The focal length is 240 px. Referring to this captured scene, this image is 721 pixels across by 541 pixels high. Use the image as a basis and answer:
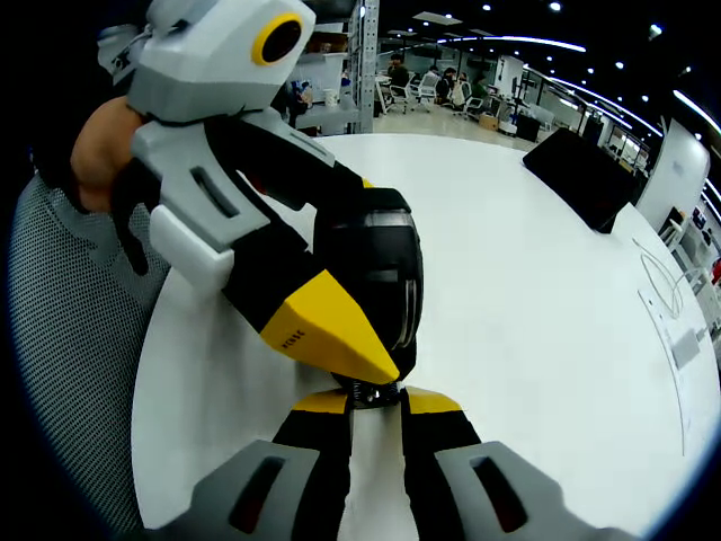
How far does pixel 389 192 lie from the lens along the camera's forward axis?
0.100 metres

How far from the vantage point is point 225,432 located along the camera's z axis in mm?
100

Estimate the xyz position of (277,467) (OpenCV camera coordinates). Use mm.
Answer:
(-27, 55, 49)

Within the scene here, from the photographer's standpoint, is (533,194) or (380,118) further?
(380,118)

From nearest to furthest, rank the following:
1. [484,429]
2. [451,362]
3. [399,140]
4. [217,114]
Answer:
[217,114], [484,429], [451,362], [399,140]

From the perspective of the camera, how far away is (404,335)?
3.65 inches

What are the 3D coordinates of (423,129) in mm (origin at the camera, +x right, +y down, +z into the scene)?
(759, -2113, 2889)

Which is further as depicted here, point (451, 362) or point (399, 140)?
point (399, 140)

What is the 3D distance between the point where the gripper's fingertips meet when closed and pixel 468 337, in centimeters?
6.9

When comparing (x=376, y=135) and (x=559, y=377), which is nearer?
(x=559, y=377)

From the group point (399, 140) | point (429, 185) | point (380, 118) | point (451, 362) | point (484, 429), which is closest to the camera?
point (484, 429)

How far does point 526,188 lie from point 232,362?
0.432 meters

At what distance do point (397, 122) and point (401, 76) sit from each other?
1.439m

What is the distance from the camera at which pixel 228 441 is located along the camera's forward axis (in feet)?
0.317

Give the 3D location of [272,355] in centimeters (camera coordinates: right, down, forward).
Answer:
(-6.2, 5.0, 13.6)

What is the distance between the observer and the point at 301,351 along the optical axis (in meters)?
0.075

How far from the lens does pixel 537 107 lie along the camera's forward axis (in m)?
3.193

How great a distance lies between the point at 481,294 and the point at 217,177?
18.1cm

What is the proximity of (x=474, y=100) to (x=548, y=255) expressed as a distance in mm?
5140

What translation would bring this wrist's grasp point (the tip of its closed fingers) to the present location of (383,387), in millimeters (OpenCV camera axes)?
(3, -4, -10)

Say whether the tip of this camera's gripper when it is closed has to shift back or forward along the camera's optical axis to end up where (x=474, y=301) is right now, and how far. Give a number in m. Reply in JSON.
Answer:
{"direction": "forward", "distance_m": 0.041}

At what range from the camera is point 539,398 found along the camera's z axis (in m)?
0.115

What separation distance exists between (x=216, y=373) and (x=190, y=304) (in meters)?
0.070

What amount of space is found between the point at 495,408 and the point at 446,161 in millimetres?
347

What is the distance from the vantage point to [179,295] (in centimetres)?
16.1

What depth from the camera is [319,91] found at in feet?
2.736

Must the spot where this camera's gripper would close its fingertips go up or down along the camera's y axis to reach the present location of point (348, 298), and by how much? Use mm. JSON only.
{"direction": "up", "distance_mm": 55}
